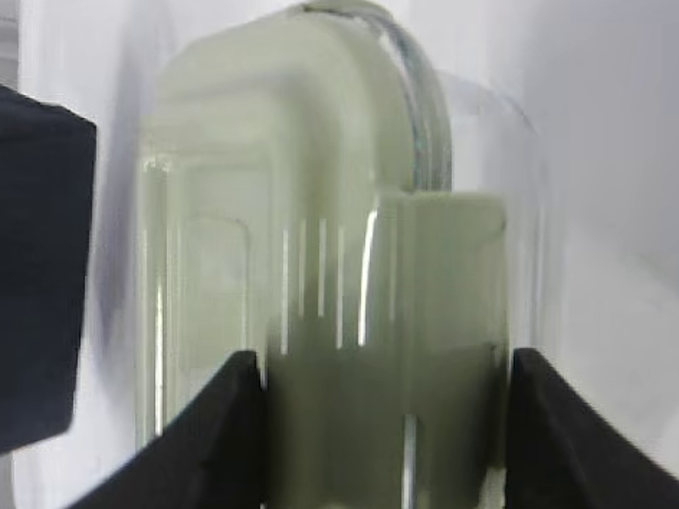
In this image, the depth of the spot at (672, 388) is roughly 153 mm.
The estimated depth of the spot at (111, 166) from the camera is 514 mm.
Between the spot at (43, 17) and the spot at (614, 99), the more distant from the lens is the spot at (43, 17).
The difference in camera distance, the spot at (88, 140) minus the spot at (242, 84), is 233 mm.
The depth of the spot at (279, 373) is 111 mm.
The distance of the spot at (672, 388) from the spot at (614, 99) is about 68 mm.
